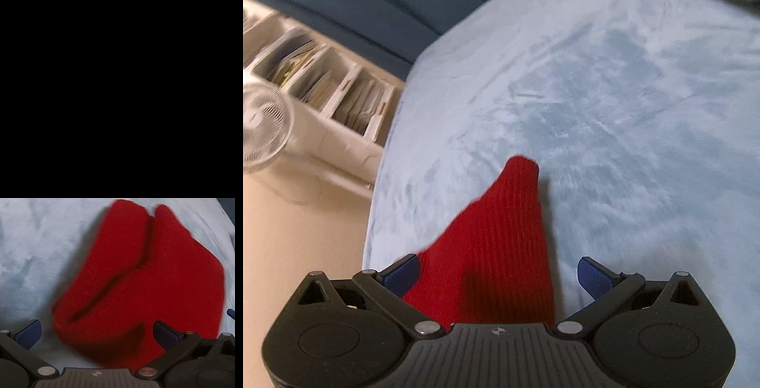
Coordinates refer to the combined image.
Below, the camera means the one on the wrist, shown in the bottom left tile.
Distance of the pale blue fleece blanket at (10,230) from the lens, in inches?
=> The camera's distance to the pale blue fleece blanket at (10,230) comes out to 6.9 in.
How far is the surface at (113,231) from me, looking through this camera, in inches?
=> From the viewpoint of this photo, the surface at (113,231) is 8.6 in away.
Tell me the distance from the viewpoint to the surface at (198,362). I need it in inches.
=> Looking through the camera, the surface at (198,362) is about 2.7 in away.
